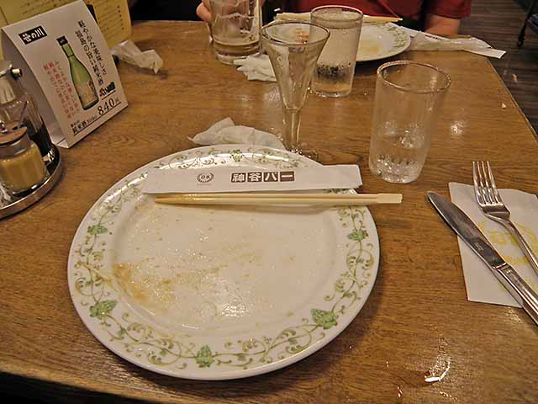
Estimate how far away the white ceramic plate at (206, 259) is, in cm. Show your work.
Edge pixels: (67, 257), (380, 257)
Real size ≈ 26.6 cm
Size in the image = 380 - 67 = 313 px
Focal length ≈ 400 px
Distance = focal length * real size / size in the image = 400 * 26.6 / 313 = 34.0 cm
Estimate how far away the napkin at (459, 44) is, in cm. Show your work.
Edge pixels: (410, 39), (505, 52)
Real size ≈ 16.4 cm
Size in the image = sqrt((505 - 410)^2 + (52 - 39)^2) = 96 px
Distance = focal length * real size / size in the image = 400 * 16.4 / 96 = 68.3 cm
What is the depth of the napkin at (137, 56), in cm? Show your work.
Edge pixels: (113, 47), (162, 67)
Real size ≈ 8.3 cm
Size in the image = sqrt((162 - 113)^2 + (67 - 47)^2) = 53 px
Distance = focal length * real size / size in the image = 400 * 8.3 / 53 = 62.6 cm
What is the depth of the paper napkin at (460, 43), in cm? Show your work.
Edge pixels: (411, 39), (505, 52)
Real size ≈ 16.2 cm
Size in the image = sqrt((505 - 411)^2 + (52 - 39)^2) = 95 px
Distance = focal length * real size / size in the image = 400 * 16.2 / 95 = 68.2 cm
